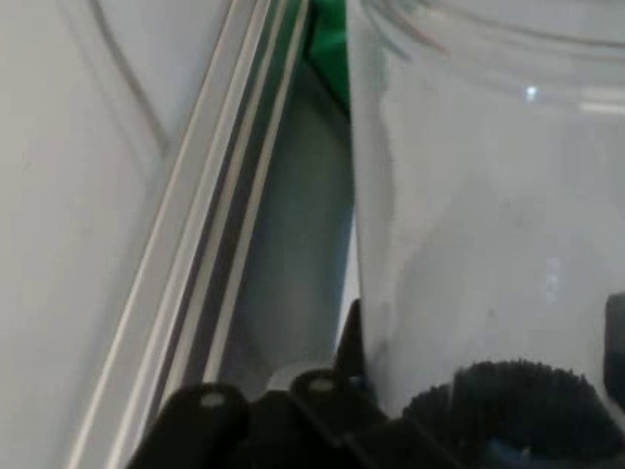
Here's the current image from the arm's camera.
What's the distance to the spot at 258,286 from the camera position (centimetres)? 70.3 centimetres
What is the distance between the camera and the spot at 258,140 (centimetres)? 68.8 centimetres
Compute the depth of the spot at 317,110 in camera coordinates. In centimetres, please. 88.1 centimetres
